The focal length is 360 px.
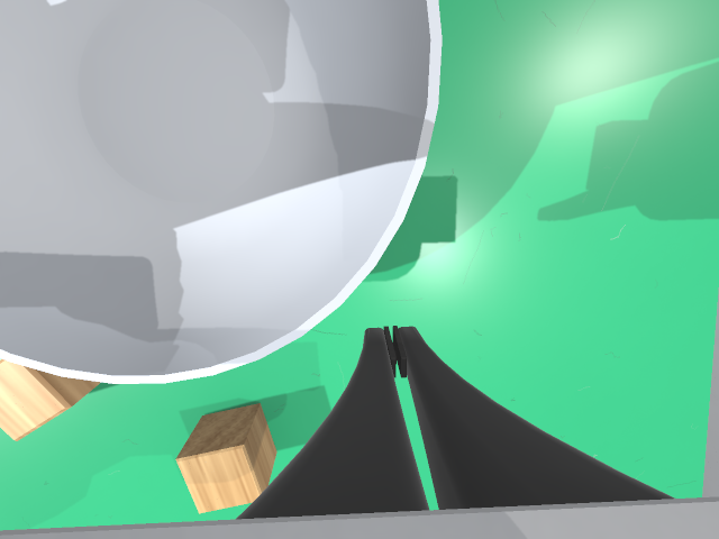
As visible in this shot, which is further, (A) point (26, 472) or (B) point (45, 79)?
(A) point (26, 472)

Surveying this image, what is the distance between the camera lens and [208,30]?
0.440 ft

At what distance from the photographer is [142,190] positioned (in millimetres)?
148

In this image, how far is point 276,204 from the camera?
0.481 feet

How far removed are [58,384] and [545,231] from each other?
0.217 meters

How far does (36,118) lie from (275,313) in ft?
0.396

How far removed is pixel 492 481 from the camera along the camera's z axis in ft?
0.131

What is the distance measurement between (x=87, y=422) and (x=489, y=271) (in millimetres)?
212

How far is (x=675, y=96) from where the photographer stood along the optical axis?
0.487ft

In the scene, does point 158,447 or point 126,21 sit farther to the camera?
point 158,447

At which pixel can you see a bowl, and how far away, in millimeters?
(200, 173), 147 millimeters

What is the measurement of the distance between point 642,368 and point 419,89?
182 millimetres

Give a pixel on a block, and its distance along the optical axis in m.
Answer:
(228,458), 0.151 m

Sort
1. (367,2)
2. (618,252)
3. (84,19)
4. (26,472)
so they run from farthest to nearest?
(26,472) → (618,252) → (84,19) → (367,2)

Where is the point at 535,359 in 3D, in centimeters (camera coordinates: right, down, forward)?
(8.8, 4.5, 17.8)

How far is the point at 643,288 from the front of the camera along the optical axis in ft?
0.557

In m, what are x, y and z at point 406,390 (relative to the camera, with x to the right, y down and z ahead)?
(0.024, 0.061, 0.180)

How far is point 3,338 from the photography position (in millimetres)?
112

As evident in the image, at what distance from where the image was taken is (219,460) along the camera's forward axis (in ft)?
0.497
